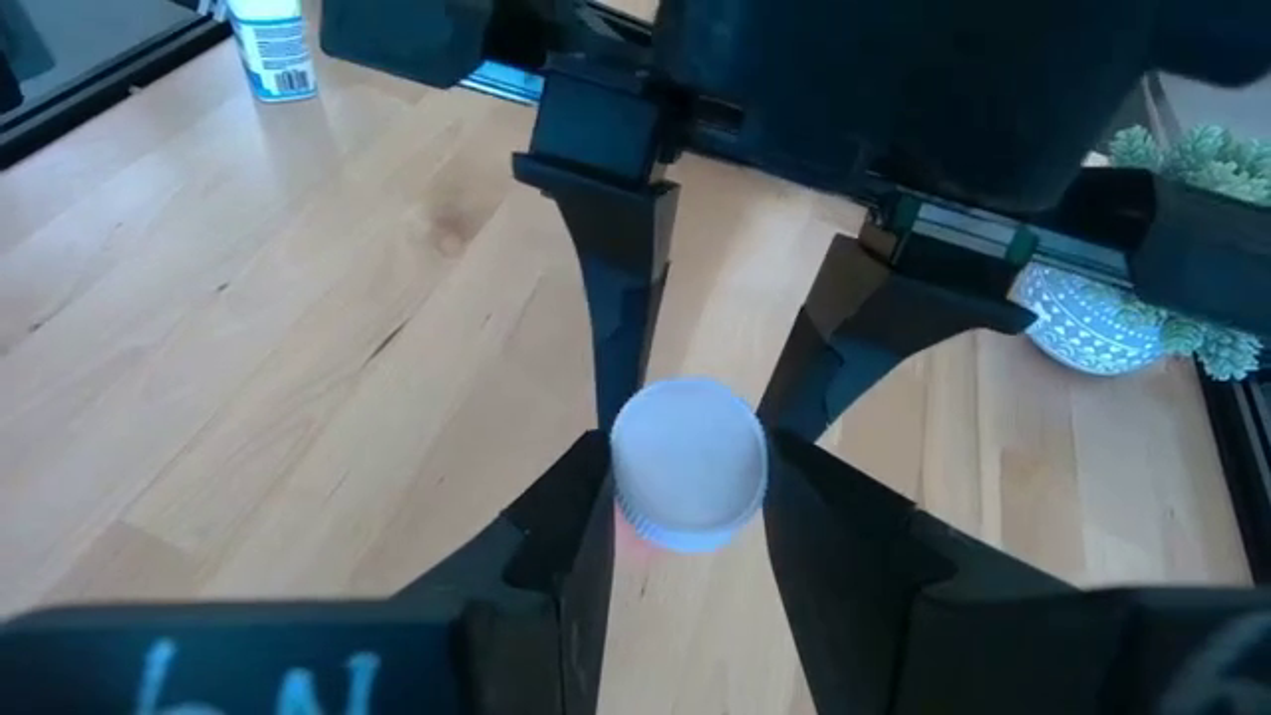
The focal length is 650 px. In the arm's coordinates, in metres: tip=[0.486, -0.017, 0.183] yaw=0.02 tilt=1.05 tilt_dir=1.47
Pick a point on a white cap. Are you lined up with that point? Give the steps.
White cap: at (686, 435)
Spot straight below the gripper: (695, 464)
Error right in the picture ≈ -0.004 m
Error up in the picture ≈ -0.001 m
Picture right, in the arm's axes = (cos(yaw), sin(yaw)) = (cos(0.02), sin(0.02)) = (1.000, 0.020)
Picture up, in the arm's axes = (-sin(yaw), cos(yaw)) = (-0.020, 1.000)
Move = error right × picture right + error up × picture up = -0.004 × (1.000, 0.020) + (-0.001) × (-0.020, 1.000) = (-0.004, -0.001) m
New position = tip + move = (0.486, -0.017) + (-0.004, -0.001) = (0.482, -0.018) m
Distance to move = √((-0.004)² + (-0.001)²) = 0.004 m
Lined up (within 0.02 m)? 0.004 < 0.02, so yes
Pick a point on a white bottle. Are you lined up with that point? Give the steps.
White bottle: at (288, 80)
Spot straight below the gripper: (695, 464)
Error right in the picture ≈ -0.203 m
Error up in the picture ≈ 0.335 m
Picture right, in the arm's axes = (cos(yaw), sin(yaw)) = (cos(0.02), sin(0.02)) = (1.000, 0.020)
Picture up, in the arm's axes = (-sin(yaw), cos(yaw)) = (-0.020, 1.000)
Move = error right × picture right + error up × picture up = -0.203 × (1.000, 0.020) + 0.335 × (-0.020, 1.000) = (-0.210, 0.331) m
New position = tip + move = (0.486, -0.017) + (-0.210, 0.331) = (0.276, 0.314) m
Distance to move = √((-0.210)² + 0.331²) = 0.392 m
Lined up (within 0.02 m)? 0.392 ≥ 0.02, so no
